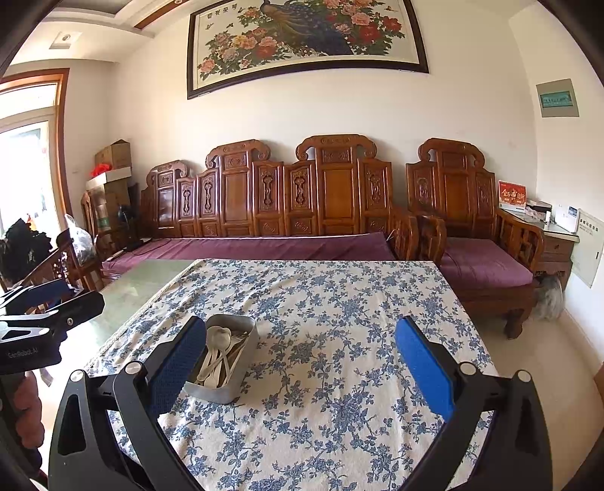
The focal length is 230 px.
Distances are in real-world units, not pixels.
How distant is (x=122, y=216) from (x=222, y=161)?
3.287ft

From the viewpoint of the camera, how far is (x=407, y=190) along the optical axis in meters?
1.36

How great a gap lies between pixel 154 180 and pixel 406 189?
204.7cm

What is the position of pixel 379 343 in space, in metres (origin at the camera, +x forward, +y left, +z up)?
(0.471, -0.174, -0.195)

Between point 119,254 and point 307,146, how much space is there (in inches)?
64.86

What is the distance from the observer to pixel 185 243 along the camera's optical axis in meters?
1.56

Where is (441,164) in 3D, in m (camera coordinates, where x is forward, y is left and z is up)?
(1.229, -0.912, 0.586)

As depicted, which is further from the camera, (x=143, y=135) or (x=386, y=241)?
(x=143, y=135)

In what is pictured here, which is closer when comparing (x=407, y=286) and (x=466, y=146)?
(x=407, y=286)

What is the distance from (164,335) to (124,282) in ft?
1.71

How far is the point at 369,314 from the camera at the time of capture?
566mm

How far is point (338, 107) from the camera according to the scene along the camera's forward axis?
1291mm

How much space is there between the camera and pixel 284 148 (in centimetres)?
147.1

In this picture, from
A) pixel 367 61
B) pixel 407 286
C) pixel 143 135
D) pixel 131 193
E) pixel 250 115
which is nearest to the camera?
pixel 407 286

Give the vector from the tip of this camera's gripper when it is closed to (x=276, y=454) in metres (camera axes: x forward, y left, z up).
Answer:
(0.128, 0.037, -0.270)

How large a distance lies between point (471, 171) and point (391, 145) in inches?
23.29

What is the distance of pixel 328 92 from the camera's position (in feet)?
4.14

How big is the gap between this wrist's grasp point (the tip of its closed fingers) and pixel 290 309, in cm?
50.3

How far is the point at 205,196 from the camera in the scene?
163.2 cm

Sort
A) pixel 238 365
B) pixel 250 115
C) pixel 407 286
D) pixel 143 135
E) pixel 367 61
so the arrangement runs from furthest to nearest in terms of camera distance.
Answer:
pixel 143 135, pixel 250 115, pixel 367 61, pixel 407 286, pixel 238 365

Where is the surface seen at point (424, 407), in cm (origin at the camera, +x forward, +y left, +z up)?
(30.0, -21.7, -26.7)

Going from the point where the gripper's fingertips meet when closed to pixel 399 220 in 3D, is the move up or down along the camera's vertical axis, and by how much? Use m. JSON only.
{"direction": "up", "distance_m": 0.210}

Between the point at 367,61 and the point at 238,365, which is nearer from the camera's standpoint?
the point at 238,365

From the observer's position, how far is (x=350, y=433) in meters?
0.28

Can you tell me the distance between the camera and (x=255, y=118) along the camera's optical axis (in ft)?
4.66

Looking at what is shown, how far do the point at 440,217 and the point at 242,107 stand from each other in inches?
61.28

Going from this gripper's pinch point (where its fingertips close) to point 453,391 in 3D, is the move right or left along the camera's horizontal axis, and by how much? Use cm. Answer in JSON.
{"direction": "right", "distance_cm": 5.2}
